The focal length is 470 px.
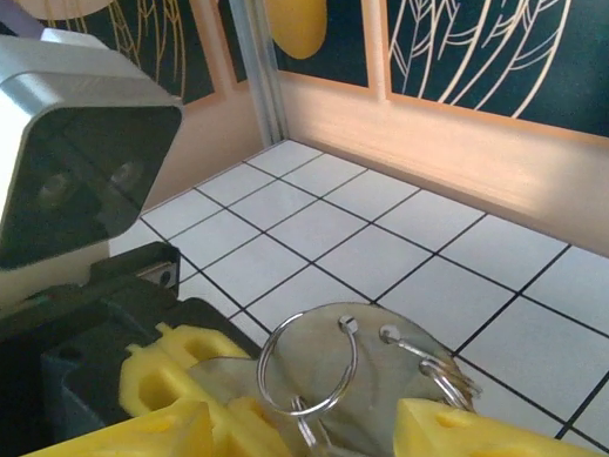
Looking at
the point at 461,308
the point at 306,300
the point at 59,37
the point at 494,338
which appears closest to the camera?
the point at 59,37

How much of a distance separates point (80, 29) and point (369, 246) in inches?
19.18

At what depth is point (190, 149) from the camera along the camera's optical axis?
0.792 metres

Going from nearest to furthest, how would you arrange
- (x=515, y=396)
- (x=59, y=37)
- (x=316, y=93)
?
(x=59, y=37), (x=515, y=396), (x=316, y=93)

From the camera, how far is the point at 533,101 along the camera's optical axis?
488 millimetres

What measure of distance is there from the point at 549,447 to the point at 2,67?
0.109 m

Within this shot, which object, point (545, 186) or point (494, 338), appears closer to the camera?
point (494, 338)

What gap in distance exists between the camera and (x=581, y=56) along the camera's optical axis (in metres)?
0.434

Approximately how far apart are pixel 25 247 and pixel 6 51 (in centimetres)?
3.8

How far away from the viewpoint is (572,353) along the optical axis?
1.282 feet

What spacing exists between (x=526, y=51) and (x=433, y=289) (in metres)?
0.253

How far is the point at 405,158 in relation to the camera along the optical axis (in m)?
0.669

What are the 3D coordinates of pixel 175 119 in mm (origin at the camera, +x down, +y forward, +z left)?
(-26, 109, 30)

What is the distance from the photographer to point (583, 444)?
0.328 meters

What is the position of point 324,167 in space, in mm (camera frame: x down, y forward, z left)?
(-95, 733, -31)

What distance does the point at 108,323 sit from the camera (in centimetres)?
12.2

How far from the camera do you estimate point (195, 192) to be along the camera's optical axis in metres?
0.743

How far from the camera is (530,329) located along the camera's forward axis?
0.418 metres

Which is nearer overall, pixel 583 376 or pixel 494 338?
pixel 583 376

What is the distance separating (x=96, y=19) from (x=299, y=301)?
0.483m

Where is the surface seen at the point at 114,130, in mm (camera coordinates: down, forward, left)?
(-20, 94, 39)

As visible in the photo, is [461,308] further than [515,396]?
Yes

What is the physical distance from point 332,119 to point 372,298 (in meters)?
0.371
